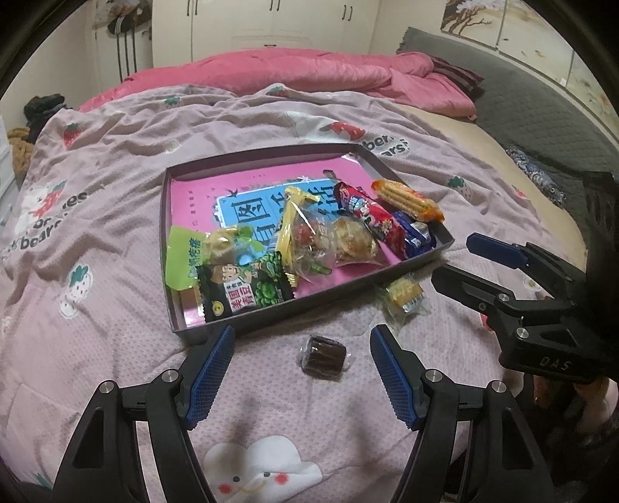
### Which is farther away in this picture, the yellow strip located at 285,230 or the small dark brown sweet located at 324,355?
The yellow strip, by depth.

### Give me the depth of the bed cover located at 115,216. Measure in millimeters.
221 millimetres or so.

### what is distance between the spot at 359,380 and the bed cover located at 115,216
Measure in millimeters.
roughly 319 millimetres

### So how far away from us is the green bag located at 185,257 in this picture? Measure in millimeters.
That's 201 millimetres.

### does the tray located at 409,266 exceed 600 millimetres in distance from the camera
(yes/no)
no

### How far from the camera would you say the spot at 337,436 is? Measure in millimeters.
The camera is 144 millimetres from the spot at 337,436.

